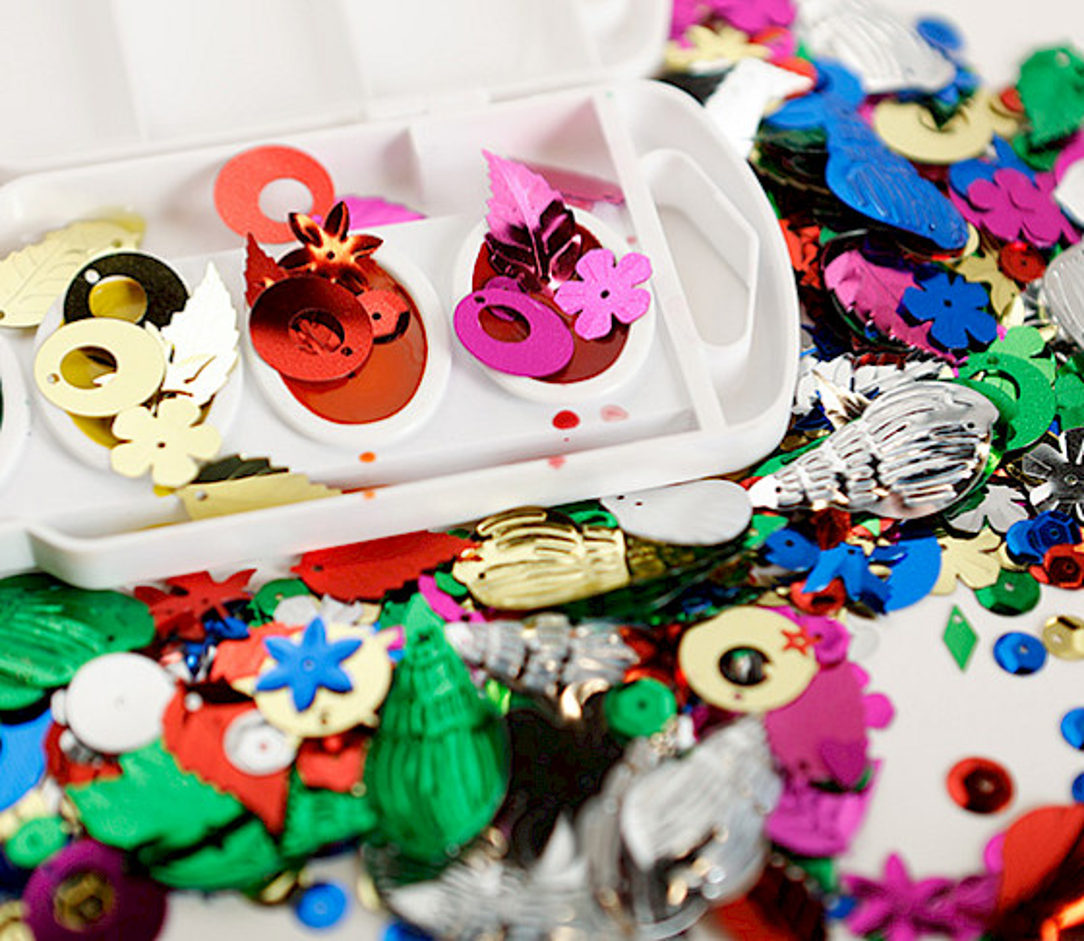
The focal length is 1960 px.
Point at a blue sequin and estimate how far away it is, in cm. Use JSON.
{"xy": [872, 163], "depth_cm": 21.0}
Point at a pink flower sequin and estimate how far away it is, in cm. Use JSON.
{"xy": [1019, 208], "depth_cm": 21.2}
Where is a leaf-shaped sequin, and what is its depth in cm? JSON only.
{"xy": [200, 341], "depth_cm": 18.6}
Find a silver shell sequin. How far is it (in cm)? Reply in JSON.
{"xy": [893, 455], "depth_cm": 18.9}
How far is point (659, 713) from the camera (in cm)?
17.4
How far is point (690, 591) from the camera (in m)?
0.182
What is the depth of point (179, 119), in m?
0.209
